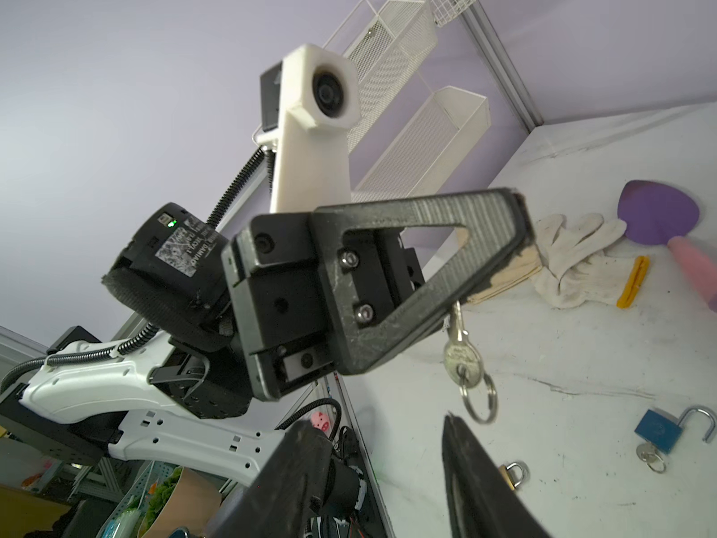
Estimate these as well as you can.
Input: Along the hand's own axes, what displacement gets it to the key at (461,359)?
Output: right 32 millimeters / up 9 millimeters / forward 19 millimeters
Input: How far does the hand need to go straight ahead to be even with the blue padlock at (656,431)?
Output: 111 millimeters
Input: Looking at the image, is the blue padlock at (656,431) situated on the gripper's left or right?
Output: right
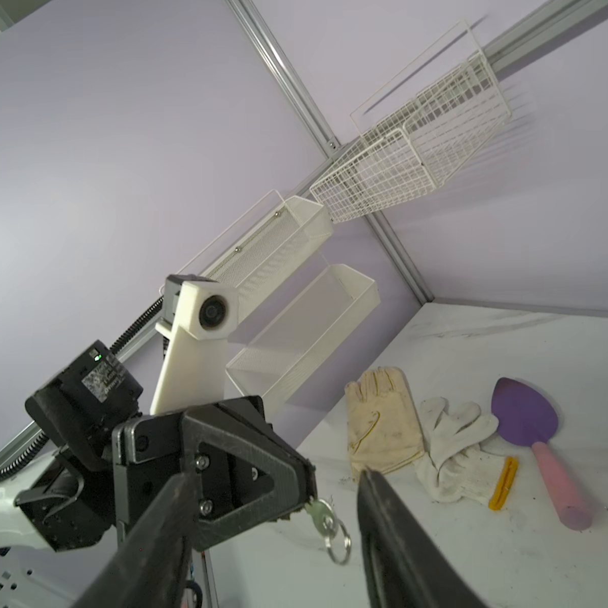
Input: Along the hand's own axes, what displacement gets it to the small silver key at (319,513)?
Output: right 21 millimeters / down 55 millimeters / forward 28 millimeters
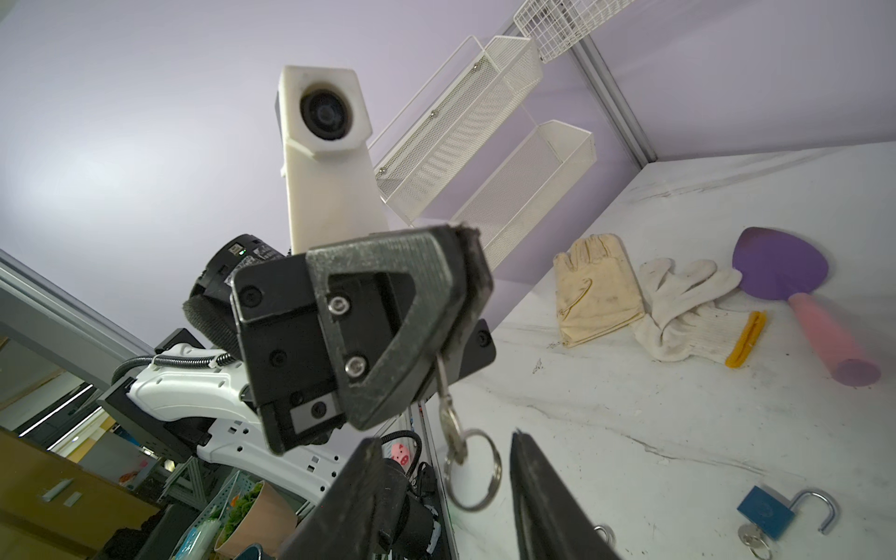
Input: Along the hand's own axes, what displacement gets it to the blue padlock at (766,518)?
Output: right 254 millimeters / down 185 millimeters / forward 73 millimeters
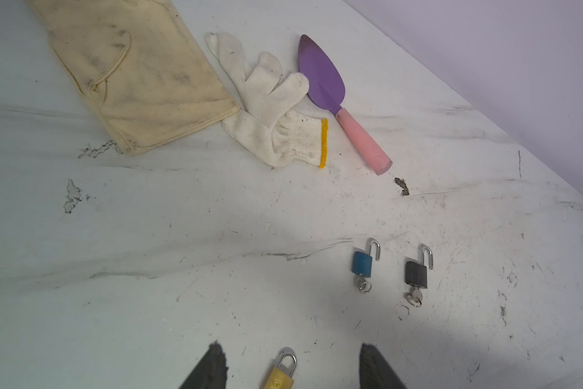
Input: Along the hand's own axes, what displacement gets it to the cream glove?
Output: left 177 millimeters / up 88 millimeters / forward 247 millimeters
